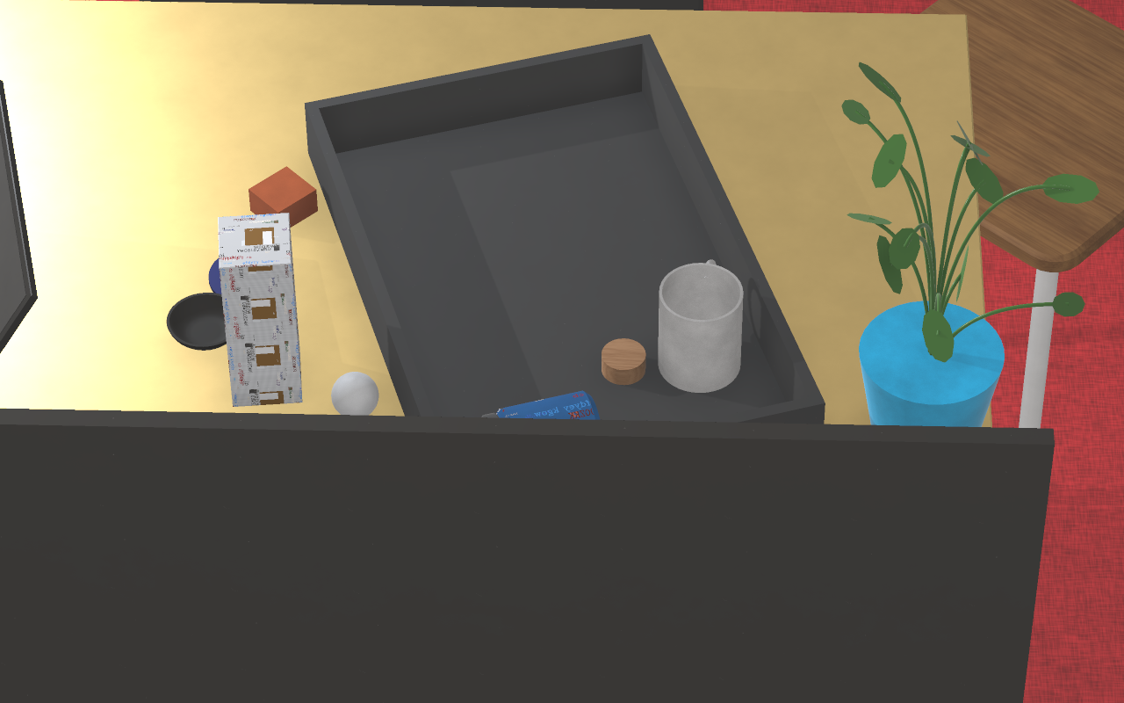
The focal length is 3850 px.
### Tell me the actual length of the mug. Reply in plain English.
I'd say 0.14 meters.

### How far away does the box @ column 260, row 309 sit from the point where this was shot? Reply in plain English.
The box @ column 260, row 309 sits about 3.93 meters away.

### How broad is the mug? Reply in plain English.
0.09 meters, roughly.

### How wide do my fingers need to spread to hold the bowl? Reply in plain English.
0.06 meters, roughly.

